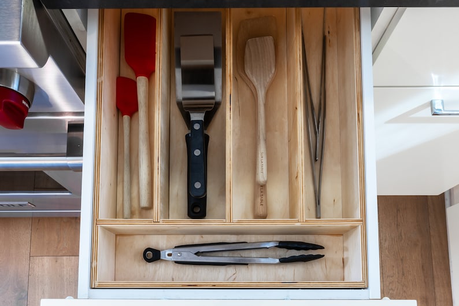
the metal tongs seen at column 221, row 260 depth from viewpoint: 4.0 ft.
the thin metal tongs seen at column 315, row 117 depth: 4.3 ft.
3D dist the point at column 384, row 92 to the metal tongs seen at column 221, row 260: 1.3 ft.
measured depth of the point at column 65, row 156: 4.4 ft.
point-to-point distance the point at column 137, row 194–the thin metal tongs seen at column 315, row 117: 1.0 ft.
the point at column 221, row 95 depth from viewpoint: 4.2 ft.
distance camera to the point at column 137, row 194: 4.2 ft.
